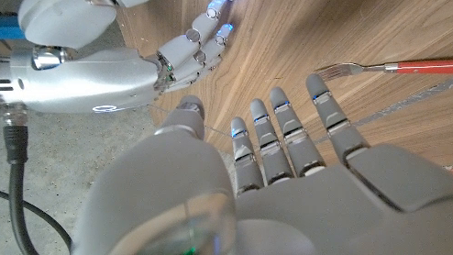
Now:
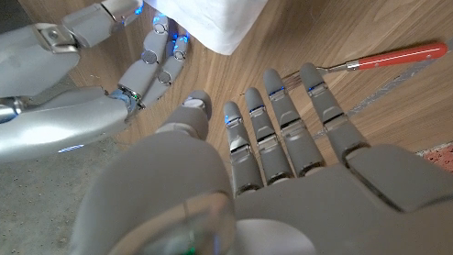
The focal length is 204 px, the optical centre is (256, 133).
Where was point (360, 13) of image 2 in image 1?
[410, 16]
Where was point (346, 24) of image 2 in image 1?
[393, 25]
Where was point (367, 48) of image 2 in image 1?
[409, 52]
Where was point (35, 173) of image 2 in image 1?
[74, 120]
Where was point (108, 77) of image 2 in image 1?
[156, 43]
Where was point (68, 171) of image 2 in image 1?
[102, 123]
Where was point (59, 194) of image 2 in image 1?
[92, 141]
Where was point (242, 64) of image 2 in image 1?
[282, 49]
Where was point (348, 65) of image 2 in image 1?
[386, 67]
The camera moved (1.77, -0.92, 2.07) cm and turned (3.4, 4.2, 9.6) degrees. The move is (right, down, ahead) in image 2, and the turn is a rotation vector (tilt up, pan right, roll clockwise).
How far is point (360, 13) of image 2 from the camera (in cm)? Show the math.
Match in image 1: (410, 16)
Lens distortion: small, but non-square pixels can throw off triangulation
Depth by eye ≈ 20.9 cm
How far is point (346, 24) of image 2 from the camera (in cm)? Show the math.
Match in image 1: (393, 25)
Lens distortion: small, but non-square pixels can throw off triangulation
Depth by eye ≈ 22.1 cm
